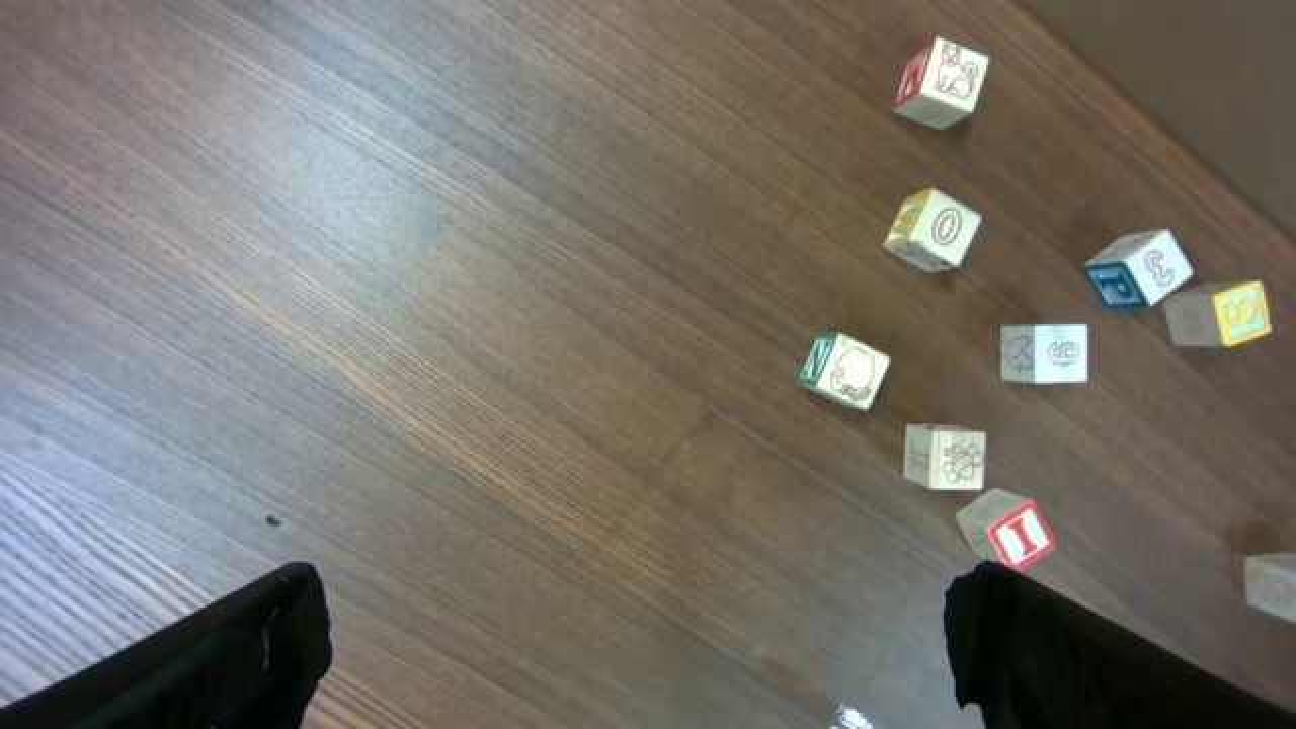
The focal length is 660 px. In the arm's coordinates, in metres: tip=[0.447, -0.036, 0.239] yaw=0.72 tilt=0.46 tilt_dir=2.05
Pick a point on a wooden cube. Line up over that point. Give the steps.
Wooden cube: pixel (946, 69)
Going straight down, the gripper lands at: (590, 423)
Error right in the picture: about 0.175 m
Error up in the picture: about 0.182 m
Picture right, in the arm's axes = (cos(yaw), sin(yaw)) = (cos(0.72), sin(0.72)) = (0.752, 0.659)
Picture up, in the arm's axes = (-sin(yaw), cos(yaw)) = (-0.659, 0.752)
Move = error right * picture right + error up * picture up = 0.175 * (0.752, 0.659) + 0.182 * (-0.659, 0.752) = (0.012, 0.252) m
New position = tip + move = (0.447, -0.036) + (0.012, 0.252) = (0.459, 0.216) m
Length of the move = sqrt(0.012^2 + 0.252^2) = 0.252 m
Lined up before the move (within 0.02 m)? 0.252 >= 0.02, so no
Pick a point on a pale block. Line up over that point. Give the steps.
Pale block: pixel (1041, 347)
Going straight down, the gripper lands at: (590, 423)
Error right in the picture: about 0.232 m
Error up in the picture: about 0.043 m
Picture right, in the arm's axes = (cos(yaw), sin(yaw)) = (cos(0.72), sin(0.72)) = (0.752, 0.659)
Picture up, in the arm's axes = (-sin(yaw), cos(yaw)) = (-0.659, 0.752)
Move = error right * picture right + error up * picture up = 0.232 * (0.752, 0.659) + 0.043 * (-0.659, 0.752) = (0.146, 0.185) m
New position = tip + move = (0.447, -0.036) + (0.146, 0.185) = (0.593, 0.149) m
Length of the move = sqrt(0.146^2 + 0.185^2) = 0.236 m
Lined up before the move (within 0.02 m)? 0.236 >= 0.02, so no
